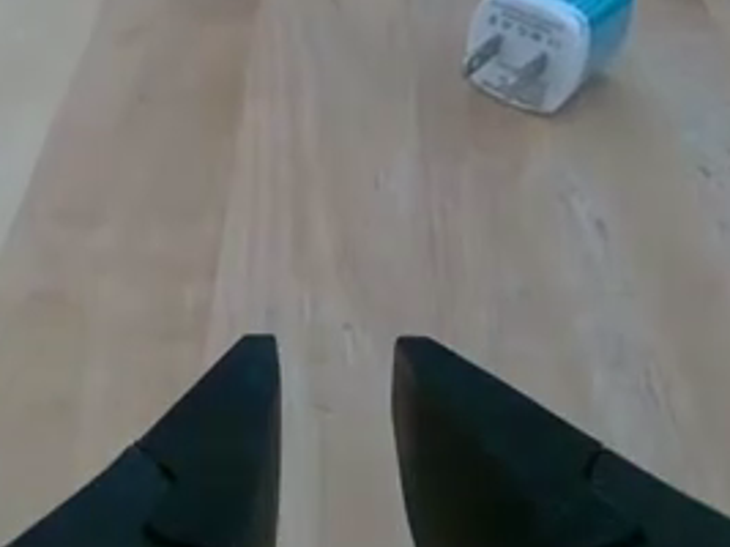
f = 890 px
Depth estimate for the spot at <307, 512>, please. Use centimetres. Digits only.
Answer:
15.0
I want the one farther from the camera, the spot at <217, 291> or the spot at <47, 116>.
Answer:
spot at <47, 116>
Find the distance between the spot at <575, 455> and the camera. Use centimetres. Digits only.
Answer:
7.8
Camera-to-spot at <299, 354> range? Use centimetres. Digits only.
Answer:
17.3
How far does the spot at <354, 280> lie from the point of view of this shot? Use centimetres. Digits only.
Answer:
18.8
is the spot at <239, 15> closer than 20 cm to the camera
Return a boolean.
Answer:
False
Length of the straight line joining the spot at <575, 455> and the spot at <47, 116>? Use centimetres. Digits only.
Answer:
18.2
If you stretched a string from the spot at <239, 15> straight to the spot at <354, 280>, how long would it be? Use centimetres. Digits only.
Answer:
11.5
